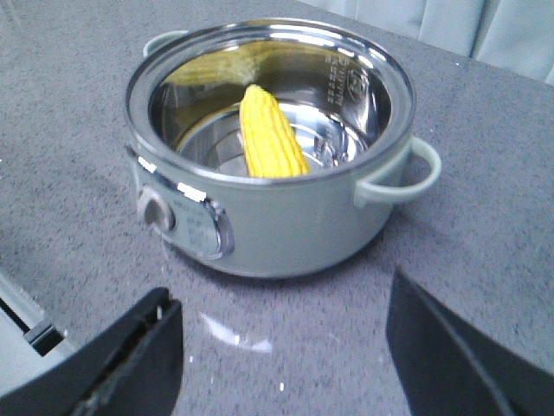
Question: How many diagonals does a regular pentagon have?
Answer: A regular pentagon has five diagonals.

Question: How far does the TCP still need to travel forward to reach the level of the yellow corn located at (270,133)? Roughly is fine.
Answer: Around 11 in.

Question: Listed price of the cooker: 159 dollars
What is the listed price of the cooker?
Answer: The listed price of the cooker is 159 dollars.

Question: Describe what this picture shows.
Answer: A yellow ear of corn sits inside a pale grey-green pot with a shiny metal interior, on a speckled grey surface, with dark gripper fingers at the bottom edge.

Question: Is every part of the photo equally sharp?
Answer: No, the dark shapes at the bottom edge are blurry while the middle of the scene is fairly clear.

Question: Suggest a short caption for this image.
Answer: Corn in a shiny metal-lined pot

